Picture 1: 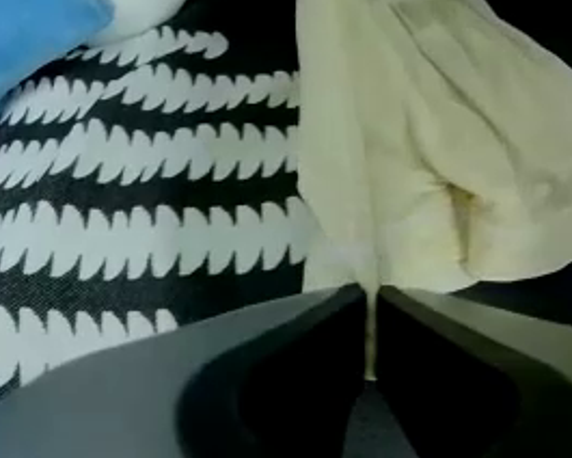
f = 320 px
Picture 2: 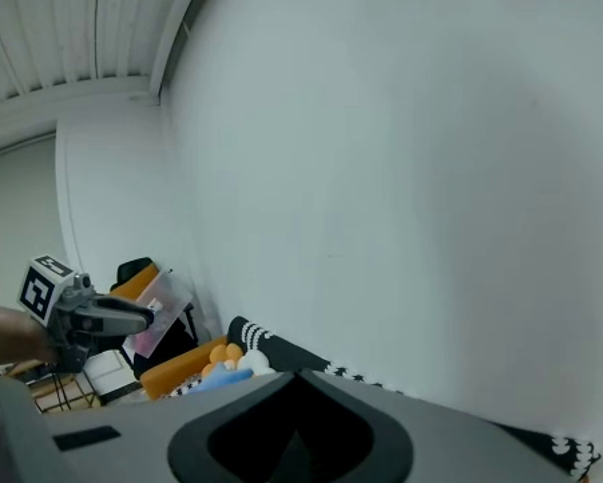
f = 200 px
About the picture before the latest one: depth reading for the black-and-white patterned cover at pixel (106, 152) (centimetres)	23.3
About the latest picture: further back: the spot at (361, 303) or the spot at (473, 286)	spot at (361, 303)
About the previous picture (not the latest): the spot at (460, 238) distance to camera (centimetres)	22.3
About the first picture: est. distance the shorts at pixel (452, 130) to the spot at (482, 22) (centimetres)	20.0
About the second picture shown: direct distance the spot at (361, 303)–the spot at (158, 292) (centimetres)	137.0
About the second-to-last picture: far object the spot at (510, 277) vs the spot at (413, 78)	spot at (413, 78)
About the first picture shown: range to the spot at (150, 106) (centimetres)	25.0
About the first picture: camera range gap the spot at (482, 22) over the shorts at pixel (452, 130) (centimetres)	5.2
